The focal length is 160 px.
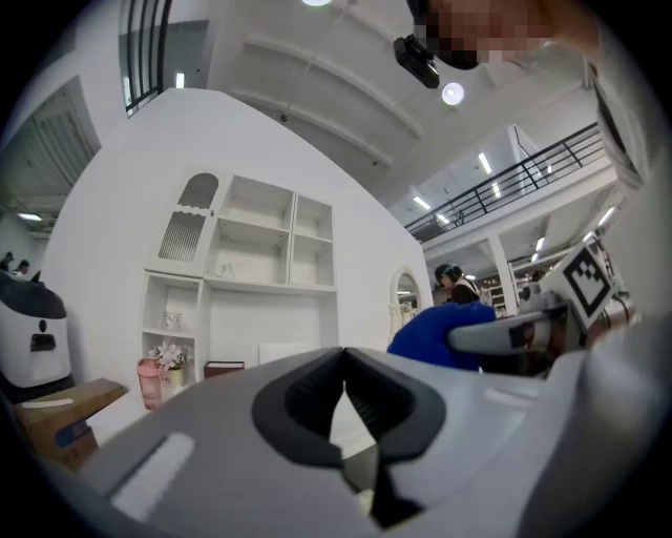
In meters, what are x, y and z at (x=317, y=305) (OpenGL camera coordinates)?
(-0.154, -0.263, -1.100)

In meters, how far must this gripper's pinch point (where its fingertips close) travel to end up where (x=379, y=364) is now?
0.036

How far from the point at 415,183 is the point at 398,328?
526.6 cm

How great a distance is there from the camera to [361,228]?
1.579 m

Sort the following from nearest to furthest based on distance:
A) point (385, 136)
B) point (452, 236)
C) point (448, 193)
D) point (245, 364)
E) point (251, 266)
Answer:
point (245, 364) < point (251, 266) < point (452, 236) < point (385, 136) < point (448, 193)

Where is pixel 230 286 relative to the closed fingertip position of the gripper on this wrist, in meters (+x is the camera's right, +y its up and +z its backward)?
(-0.578, -0.041, -0.620)

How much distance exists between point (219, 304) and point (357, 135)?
5.552 m

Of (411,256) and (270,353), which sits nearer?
(270,353)

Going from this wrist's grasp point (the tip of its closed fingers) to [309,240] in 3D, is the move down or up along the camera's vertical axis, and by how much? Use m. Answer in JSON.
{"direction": "up", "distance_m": 0.232}

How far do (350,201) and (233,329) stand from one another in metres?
1.539

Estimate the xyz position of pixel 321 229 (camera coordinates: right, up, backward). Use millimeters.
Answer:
(-135, 300, -1193)

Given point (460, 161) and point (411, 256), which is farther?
point (460, 161)

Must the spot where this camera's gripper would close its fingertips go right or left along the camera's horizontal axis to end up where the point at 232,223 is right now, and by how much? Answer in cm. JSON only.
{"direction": "left", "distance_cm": 57.7}

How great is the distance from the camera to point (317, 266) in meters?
1.162

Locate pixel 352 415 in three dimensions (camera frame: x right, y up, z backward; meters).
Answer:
(0.079, -0.898, -0.754)

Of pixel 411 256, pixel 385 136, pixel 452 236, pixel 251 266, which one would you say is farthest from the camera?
pixel 385 136

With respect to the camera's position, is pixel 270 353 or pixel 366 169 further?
pixel 366 169

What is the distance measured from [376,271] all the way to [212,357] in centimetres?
143.7

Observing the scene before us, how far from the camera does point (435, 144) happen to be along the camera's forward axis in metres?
3.834

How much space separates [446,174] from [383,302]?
224.00 inches

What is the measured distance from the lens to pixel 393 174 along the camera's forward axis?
491.9 centimetres

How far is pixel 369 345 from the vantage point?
1.232m

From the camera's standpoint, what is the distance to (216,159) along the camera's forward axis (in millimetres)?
891

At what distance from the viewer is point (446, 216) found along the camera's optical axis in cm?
406.8

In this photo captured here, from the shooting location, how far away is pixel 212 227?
63.5 centimetres

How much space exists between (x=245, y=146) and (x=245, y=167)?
0.940 ft

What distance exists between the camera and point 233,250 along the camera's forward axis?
880 millimetres
